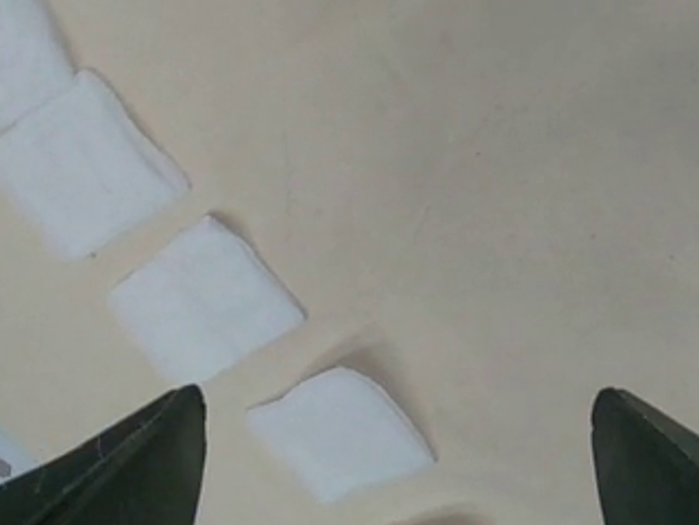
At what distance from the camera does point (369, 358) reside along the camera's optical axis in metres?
0.29

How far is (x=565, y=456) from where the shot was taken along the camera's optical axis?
10.90 inches

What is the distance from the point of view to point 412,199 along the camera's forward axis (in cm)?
25.2

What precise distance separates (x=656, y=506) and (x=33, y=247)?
267mm

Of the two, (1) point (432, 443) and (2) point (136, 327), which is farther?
(2) point (136, 327)

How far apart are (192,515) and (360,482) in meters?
0.19

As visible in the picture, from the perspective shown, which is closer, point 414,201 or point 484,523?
point 414,201

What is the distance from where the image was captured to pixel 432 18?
22.4 cm

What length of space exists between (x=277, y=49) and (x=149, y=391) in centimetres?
15.6

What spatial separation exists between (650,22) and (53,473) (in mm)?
169

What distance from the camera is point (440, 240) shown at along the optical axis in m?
0.26

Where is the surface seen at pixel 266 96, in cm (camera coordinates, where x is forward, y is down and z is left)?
(25.4, -4.8, 2.4)

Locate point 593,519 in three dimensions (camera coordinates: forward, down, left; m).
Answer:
(0.286, 0.088, -0.084)

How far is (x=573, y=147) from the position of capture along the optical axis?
0.23 m

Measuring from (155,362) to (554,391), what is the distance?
0.497ft

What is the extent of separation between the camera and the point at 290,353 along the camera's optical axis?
300 millimetres

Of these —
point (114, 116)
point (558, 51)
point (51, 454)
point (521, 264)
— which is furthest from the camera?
point (51, 454)

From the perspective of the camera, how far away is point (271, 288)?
0.29 meters

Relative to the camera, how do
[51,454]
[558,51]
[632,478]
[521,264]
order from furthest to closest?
[51,454] → [521,264] → [558,51] → [632,478]

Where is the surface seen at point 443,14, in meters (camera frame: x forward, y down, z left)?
(0.223, -0.064, -0.024)

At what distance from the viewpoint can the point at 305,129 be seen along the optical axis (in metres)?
0.26

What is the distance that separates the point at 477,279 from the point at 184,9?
0.12 metres

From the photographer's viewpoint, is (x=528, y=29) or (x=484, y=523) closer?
(x=528, y=29)
